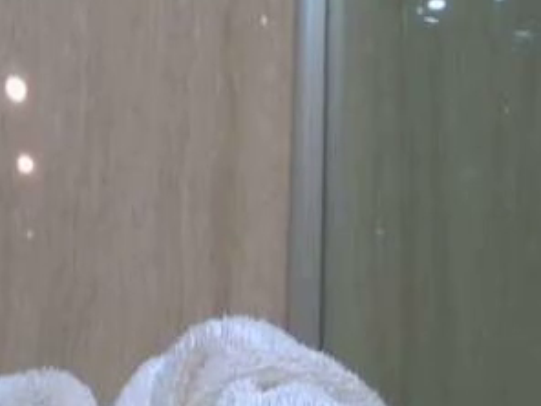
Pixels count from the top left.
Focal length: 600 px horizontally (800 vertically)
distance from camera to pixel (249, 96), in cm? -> approx. 78.9 cm
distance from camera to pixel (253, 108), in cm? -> approx. 78.8 cm
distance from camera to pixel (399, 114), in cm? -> approx. 91.6 cm
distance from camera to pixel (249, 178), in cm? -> approx. 76.9 cm
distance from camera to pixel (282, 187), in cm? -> approx. 78.4 cm
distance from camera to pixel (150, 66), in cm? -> approx. 74.4 cm
